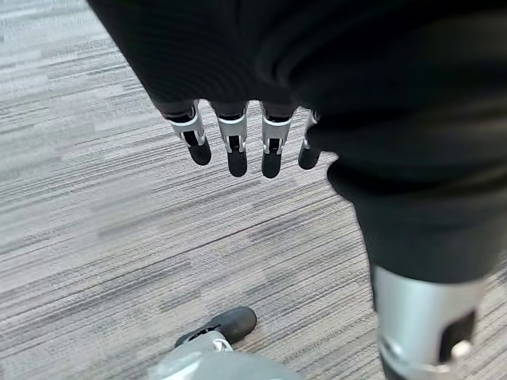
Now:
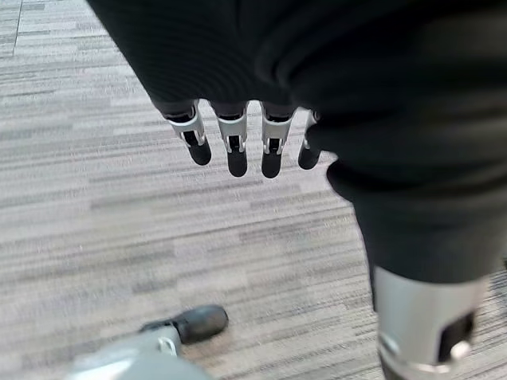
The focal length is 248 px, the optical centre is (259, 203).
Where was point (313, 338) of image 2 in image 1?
[334, 317]
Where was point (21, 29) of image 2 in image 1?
out of view
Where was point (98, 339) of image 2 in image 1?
[136, 362]
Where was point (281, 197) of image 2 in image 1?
[281, 193]
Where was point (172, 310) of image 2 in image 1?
[201, 319]
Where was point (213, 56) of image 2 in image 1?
on the gripper
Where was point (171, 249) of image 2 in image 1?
[188, 262]
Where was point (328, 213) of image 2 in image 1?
[326, 202]
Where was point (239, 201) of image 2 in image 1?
[243, 204]
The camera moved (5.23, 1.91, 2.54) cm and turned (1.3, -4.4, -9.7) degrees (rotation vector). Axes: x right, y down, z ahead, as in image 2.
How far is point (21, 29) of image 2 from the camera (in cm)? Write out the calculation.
Match in image 1: out of view, so can't triangulate
Estimated depth ≈ 67.3 cm
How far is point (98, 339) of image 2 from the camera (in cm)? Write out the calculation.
Match in image 1: (136, 362)
Lens distortion: small
Corrected for the turn = (136, 362) rotated by (-1.3, 4.4, 9.7) degrees = (133, 343)
Shift in x = 133 - 98 = 35 px
Pixels from centre = 133 - 259 = -126 px
Depth = (focal length * move right - pixels from centre * move ahead) / shift = (248 * 5.23 - (-126) * 2.54) / 35 = (1297.04 - (-320.04)) / 35 = 1617.08 / 35 = 46.2 cm
